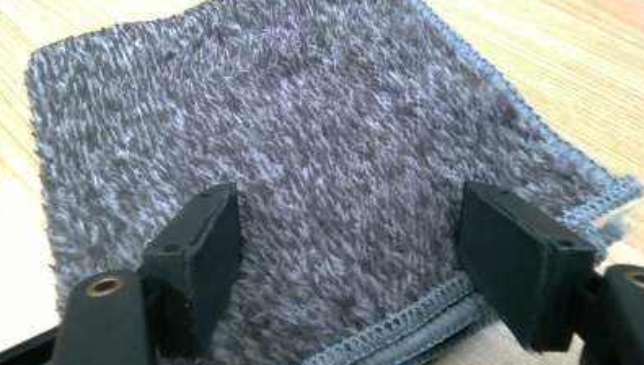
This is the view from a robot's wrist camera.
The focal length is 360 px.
Prompt: Compare the depth of pixel (74, 90) and pixel (201, 281). Which is farther?
Response: Pixel (74, 90)

Prompt: Is the camera closer to pixel (160, 274) than to pixel (75, 113)? Yes or no?
Response: Yes

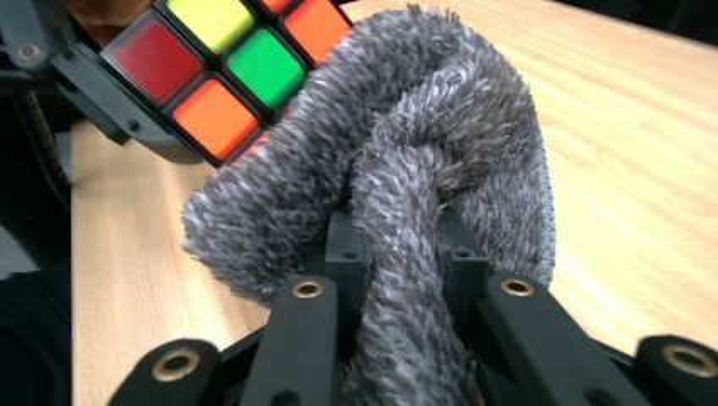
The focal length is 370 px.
Prompt: Compare the depth of pixel (490, 329) and pixel (283, 217). Which is farther?
Response: Pixel (283, 217)

Prompt: Is the camera closer to pixel (170, 300) than to pixel (366, 356)? Yes or no?
Response: No

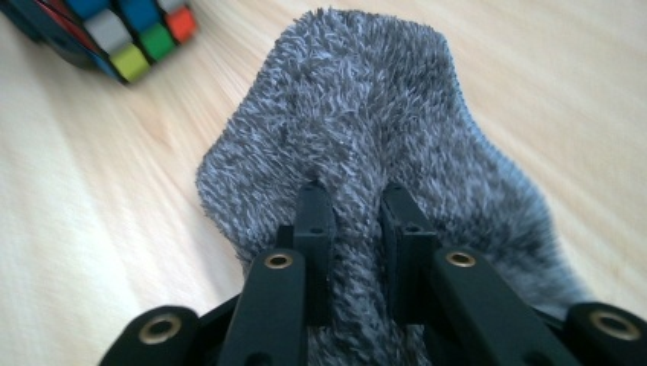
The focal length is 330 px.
Prompt: Compare the depth of pixel (484, 272) and pixel (40, 186). Which is farther?
Response: Pixel (40, 186)

Prompt: Is the camera closer to pixel (643, 192) than to pixel (572, 290)? Yes or no?
Response: No

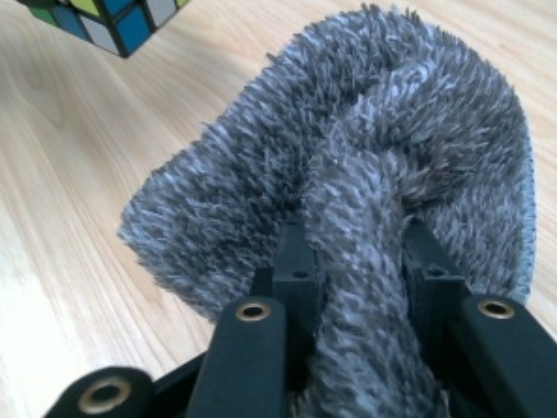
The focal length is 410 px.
Prompt: Compare the depth of pixel (34, 182) and pixel (55, 53). Which is farther?
Response: Pixel (55, 53)

Prompt: Is the camera closer to pixel (104, 188) than to pixel (366, 278)? Yes or no?
Response: No

